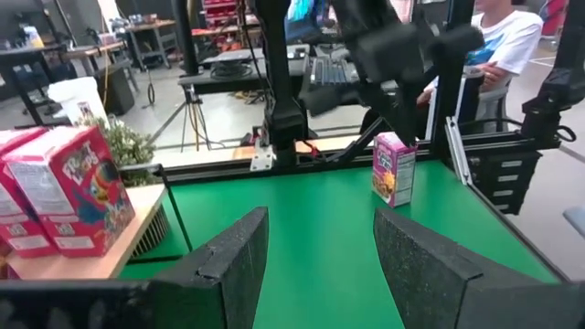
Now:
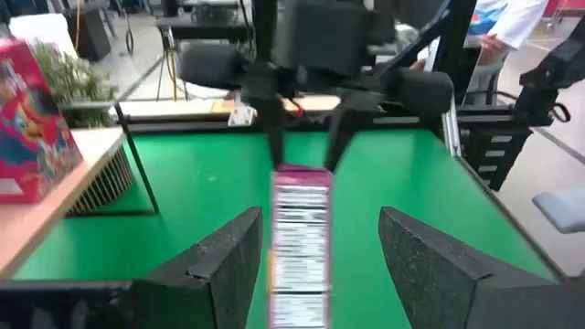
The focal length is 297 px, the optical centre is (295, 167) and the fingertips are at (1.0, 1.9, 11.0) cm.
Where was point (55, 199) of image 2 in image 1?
[118, 250]
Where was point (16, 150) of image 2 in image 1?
[91, 212]
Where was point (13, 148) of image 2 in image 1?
[88, 211]
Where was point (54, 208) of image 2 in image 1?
[118, 257]
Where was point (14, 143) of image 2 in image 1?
[89, 207]
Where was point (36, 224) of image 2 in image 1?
[105, 272]
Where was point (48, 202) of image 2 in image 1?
[113, 252]
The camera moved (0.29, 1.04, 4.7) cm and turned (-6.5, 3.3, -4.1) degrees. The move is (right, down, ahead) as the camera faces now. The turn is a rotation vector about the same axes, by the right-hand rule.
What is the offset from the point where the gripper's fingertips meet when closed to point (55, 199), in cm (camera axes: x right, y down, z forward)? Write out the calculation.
Match in image 1: (118, 250)
Lens distortion: small
Corrected for the turn = (118, 250) rotated by (6.5, -3.3, 4.1) degrees = (94, 204)
Disparity in x = 94 - 55 = 39 px
Pixels from centre = 94 - 295 = -201 px
Depth = (focal length · move right - pixels from centre · move ahead) / disparity = (297 · 0.29 - (-201) · 4.7) / 39 = (86.13 - (-944.7)) / 39 = 1030.83 / 39 = 26.4 cm
Right of the camera ≈ -21.6 cm
Down from the camera ≈ 2.9 cm
Offset = (right, down, depth) - fingertips = (-21.6, 2.9, 26.4) - (1.0, 1.9, 11.0) = (-22.6, 1.0, 15.4) cm
If I closed now, would that point be between the fingertips? no
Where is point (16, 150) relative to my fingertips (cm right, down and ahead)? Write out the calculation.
Match in image 1: (91, 212)
Lens distortion: small
Corrected for the turn = (91, 212) rotated by (6.5, -3.3, 4.1) degrees = (65, 163)
Disparity in x = 65 - 16 = 49 px
Pixels from centre = 65 - 295 = -230 px
Depth = (focal length · move right - pixels from centre · move ahead) / disparity = (297 · 0.29 - (-230) · 4.7) / 49 = (86.13 - (-1081)) / 49 = 1167.13 / 49 = 23.8 cm
Right of the camera ≈ -22.6 cm
Down from the camera ≈ -1.4 cm
Offset = (right, down, depth) - fingertips = (-22.6, -1.4, 23.8) - (1.0, 1.9, 11.0) = (-23.6, -3.3, 12.8) cm
If I closed now, would that point be between the fingertips? no
